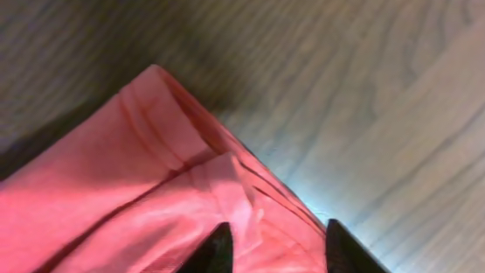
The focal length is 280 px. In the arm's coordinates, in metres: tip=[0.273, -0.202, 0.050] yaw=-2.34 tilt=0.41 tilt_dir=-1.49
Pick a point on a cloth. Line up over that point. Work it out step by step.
Cloth: at (114, 205)
Where the gripper would land: (250, 196)
Offset right in the picture: about -0.064 m
Offset up in the picture: about -0.002 m
Picture right, in the arm's axes = (cos(yaw), sin(yaw)) = (cos(-2.34), sin(-2.34)) = (-0.696, -0.718)
Picture up, in the arm's axes = (-sin(yaw), cos(yaw)) = (0.718, -0.696)
Move = offset right * picture right + offset up * picture up = -0.064 * (-0.696, -0.718) + (-0.002) * (0.718, -0.696) = (0.043, 0.047) m
Goal = tip + move = (0.273, -0.202) + (0.043, 0.047) = (0.316, -0.155) m
Distance to move = sqrt(0.043^2 + 0.047^2) = 0.064 m
Lined up before the move (within 0.02 m)? 0.064 >= 0.02, so no
